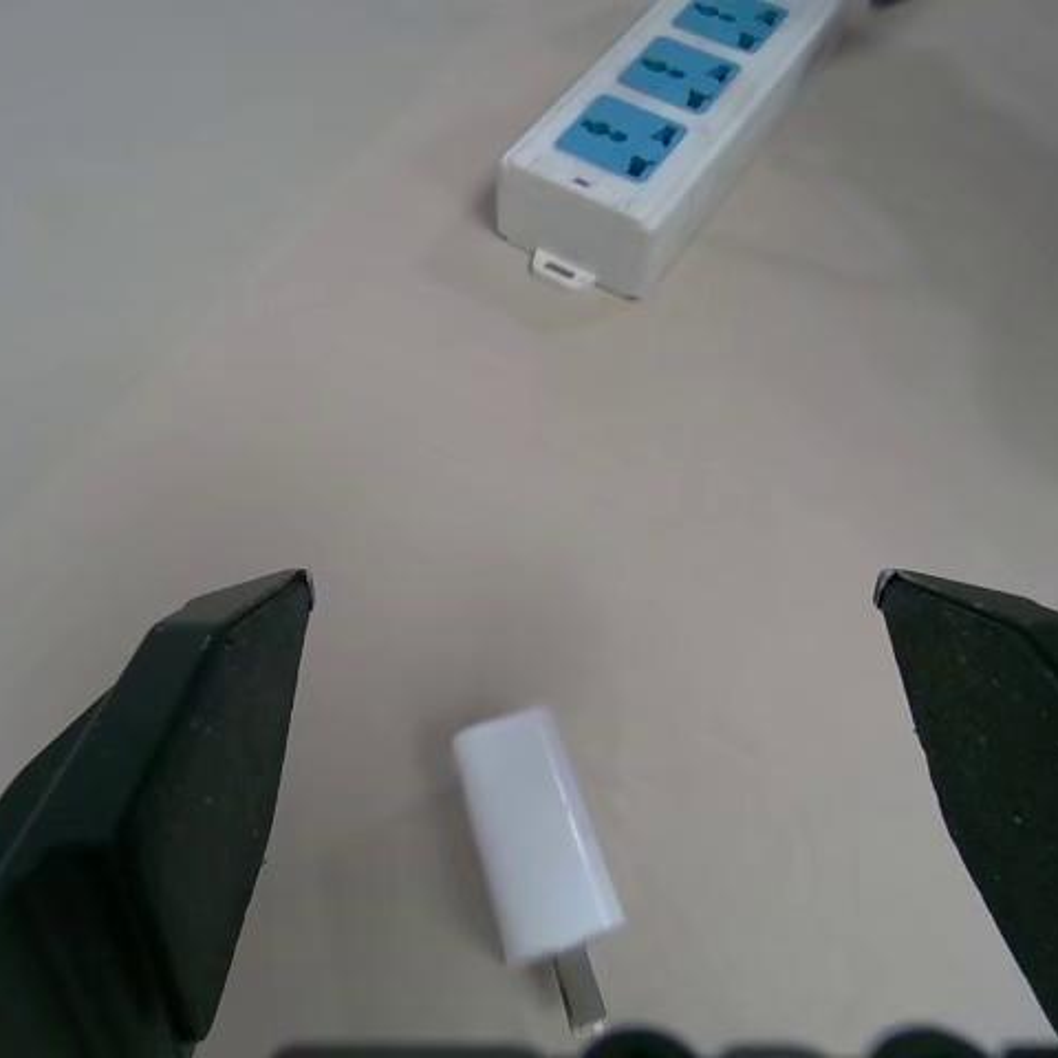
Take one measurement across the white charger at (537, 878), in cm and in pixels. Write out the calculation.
True size: about 2.4 cm
Endpoints: (489, 892), (604, 861)
Size in pixels = sqrt((604 - 489)^2 + (892 - 861)^2) = 119 px
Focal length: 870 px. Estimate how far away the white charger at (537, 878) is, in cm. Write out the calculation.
Distance from the camera = focal length * true size / size in pixels = 870 * 2.4 / 119 = 17.5 cm
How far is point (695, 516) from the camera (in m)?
0.254
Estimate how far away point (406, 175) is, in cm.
32.5
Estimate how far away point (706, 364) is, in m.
0.282
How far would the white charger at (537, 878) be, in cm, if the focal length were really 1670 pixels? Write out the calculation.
Distance from the camera = focal length * true size / size in pixels = 1670 * 2.4 / 119 = 33.7 cm
